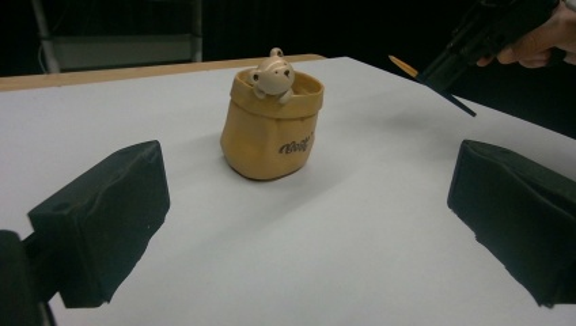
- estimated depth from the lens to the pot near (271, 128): 0.230m
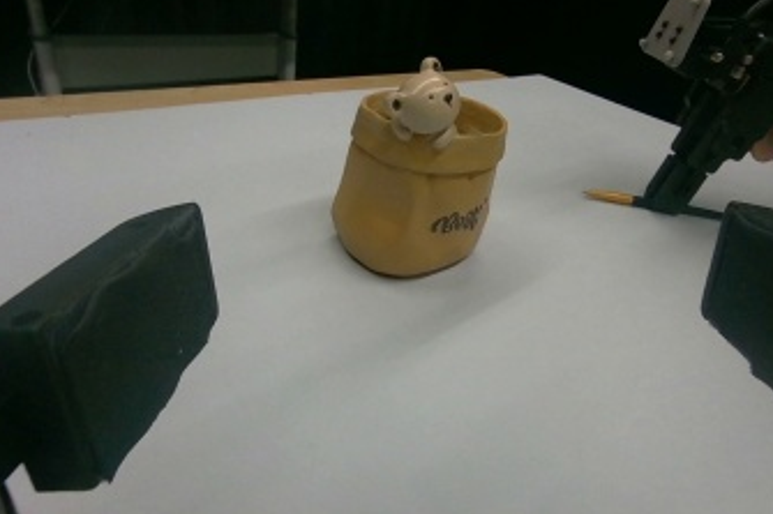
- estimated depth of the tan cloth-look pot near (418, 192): 0.234m
